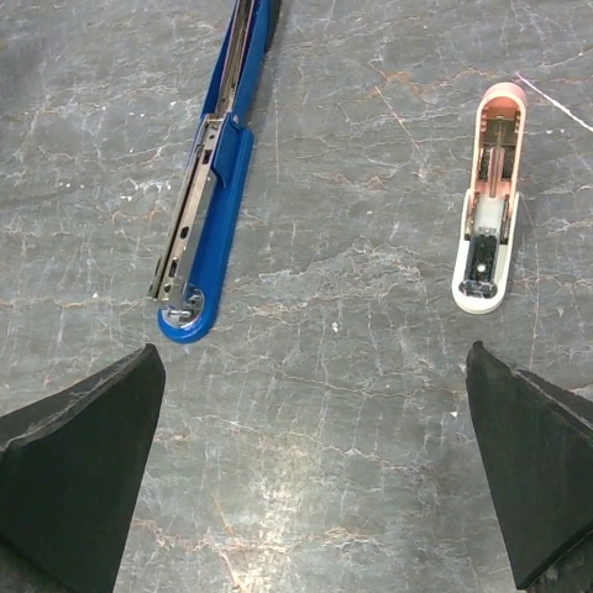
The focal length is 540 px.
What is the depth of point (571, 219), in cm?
28.8
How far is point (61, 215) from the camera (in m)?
0.392
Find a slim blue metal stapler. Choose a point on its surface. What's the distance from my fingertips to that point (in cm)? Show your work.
Where the fingertips would meet: at (312, 358), depth ~ 15.0 cm
Slim blue metal stapler: at (192, 264), depth ~ 31.5 cm
Forward = object depth - fingertip depth = 31.5 - 15.0 = 16.5 cm
Right of the fingertips ~ -7.3 cm
Down from the fingertips ~ -3.6 cm
Total distance = sqrt(forward**2 + right**2 + down**2) = sqrt(16.5**2 + (-7.3)**2 + (-3.6)**2) = 18.4 cm
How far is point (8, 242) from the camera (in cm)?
39.8
